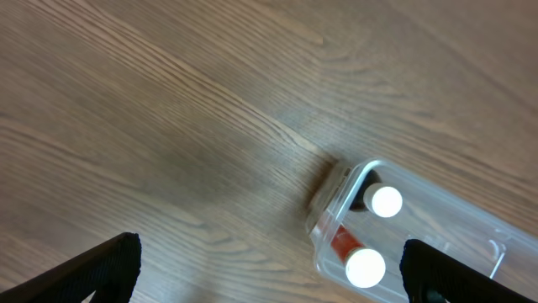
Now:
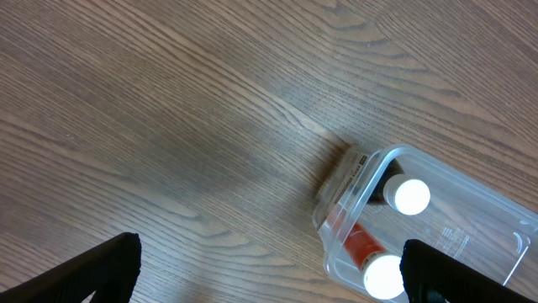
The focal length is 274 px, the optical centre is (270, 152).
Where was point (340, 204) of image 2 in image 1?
[328, 210]
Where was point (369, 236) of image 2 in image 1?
[352, 236]
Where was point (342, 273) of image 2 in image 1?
[330, 270]
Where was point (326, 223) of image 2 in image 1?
[317, 228]
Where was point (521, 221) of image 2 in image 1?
[496, 230]
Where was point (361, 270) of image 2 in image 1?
[344, 265]
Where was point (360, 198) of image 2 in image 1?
[343, 203]
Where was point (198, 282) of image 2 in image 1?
[203, 286]
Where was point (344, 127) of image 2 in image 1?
[332, 144]
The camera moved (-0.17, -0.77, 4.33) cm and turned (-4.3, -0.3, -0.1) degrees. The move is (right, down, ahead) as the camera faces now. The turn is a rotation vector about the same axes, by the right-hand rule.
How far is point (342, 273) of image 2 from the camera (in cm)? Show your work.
Same point in image 1: (330, 270)
Lens distortion: small
With the camera's turn undone = (330, 270) rotated by (4.3, 0.3, 0.1) degrees = (330, 247)
Parallax in y = 247 - 273 = -26 px
Pixels from centre = 247 - 152 = 95 px
Depth = (focal length * move down - pixels from centre * move ahead) / parallax = (274 * (-0.77) - 95 * 4.33) / (-26) = (-210.98 - 411.35) / (-26) = -622.33 / (-26) = 23.9 cm
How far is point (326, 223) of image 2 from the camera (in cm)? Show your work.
Same point in image 1: (317, 228)
Lens distortion: small
With the camera's turn undone = (317, 228) rotated by (4.3, 0.3, 0.1) degrees = (318, 206)
Parallax in y = 206 - 223 = -17 px
Pixels from centre = 206 - 152 = 54 px
Depth = (focal length * move down - pixels from centre * move ahead) / parallax = (274 * (-0.77) - 54 * 4.33) / (-17) = (-210.98 - 233.82) / (-17) = -444.8 / (-17) = 26.2 cm
